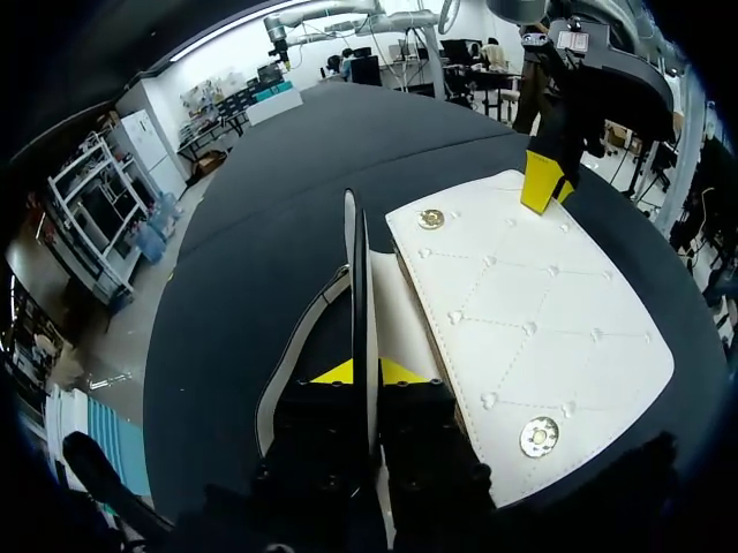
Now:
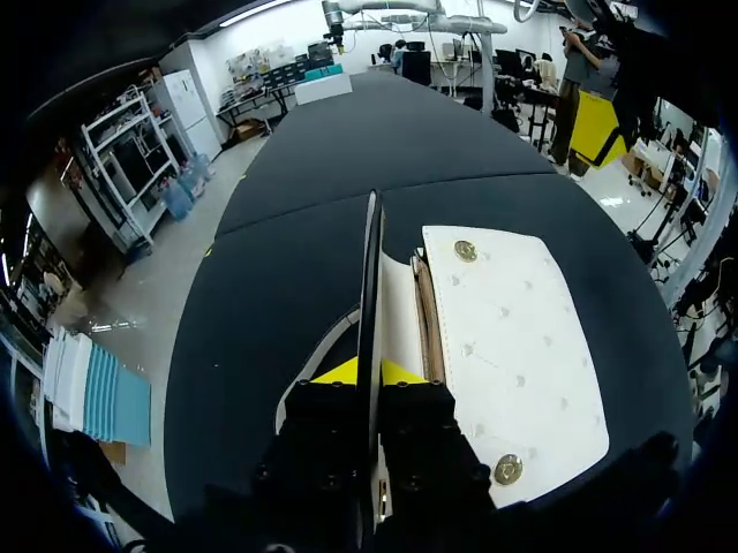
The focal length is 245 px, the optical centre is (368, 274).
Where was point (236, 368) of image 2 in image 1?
[205, 385]
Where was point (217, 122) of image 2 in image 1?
[178, 159]
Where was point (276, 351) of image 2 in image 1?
[241, 360]
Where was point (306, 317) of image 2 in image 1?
[268, 316]
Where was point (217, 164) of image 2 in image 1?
[184, 201]
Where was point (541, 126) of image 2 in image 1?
[496, 107]
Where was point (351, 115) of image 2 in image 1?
[302, 123]
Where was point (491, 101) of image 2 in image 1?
[443, 93]
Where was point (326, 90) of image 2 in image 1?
[277, 106]
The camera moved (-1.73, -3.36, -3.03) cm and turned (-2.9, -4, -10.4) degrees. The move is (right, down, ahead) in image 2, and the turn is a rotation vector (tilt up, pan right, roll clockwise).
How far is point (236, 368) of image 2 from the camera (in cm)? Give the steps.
In image 1: (205, 385)
Lens distortion: too large to triangulate
Depth by eye ≈ 22.5 cm
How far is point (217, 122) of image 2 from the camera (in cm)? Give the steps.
In image 1: (178, 159)
Lens distortion: too large to triangulate
Depth by eye ≈ 372.7 cm
